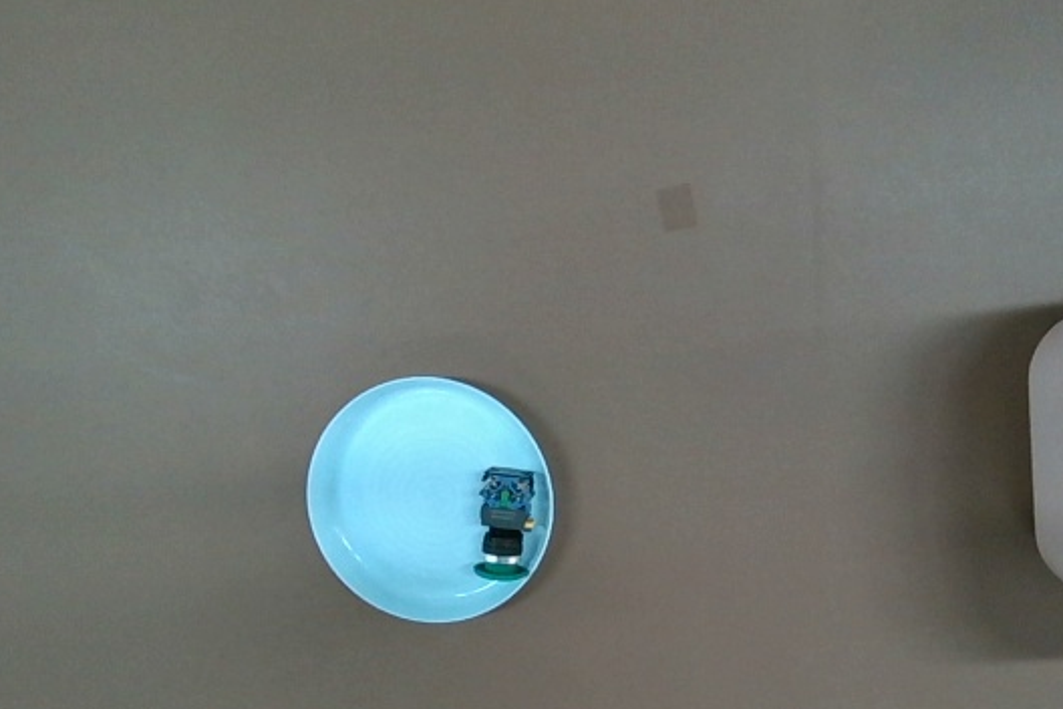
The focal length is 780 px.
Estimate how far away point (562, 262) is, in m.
0.557
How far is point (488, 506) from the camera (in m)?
0.557
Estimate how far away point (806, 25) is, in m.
0.520
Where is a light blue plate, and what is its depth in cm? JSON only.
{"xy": [403, 454], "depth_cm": 58.5}
